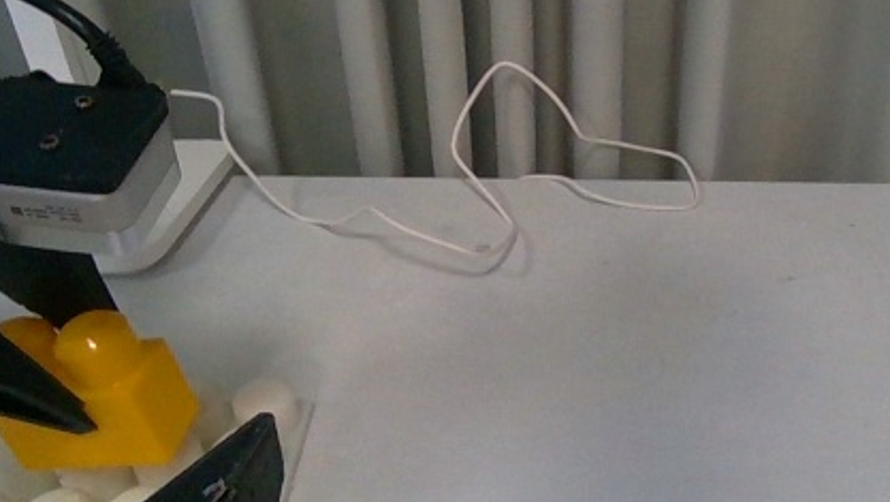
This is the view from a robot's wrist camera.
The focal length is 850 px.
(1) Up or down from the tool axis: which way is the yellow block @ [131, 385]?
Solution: Down.
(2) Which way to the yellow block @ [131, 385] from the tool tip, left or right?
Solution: Left.
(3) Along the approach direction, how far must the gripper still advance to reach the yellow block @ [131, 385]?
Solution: 5.7 in.
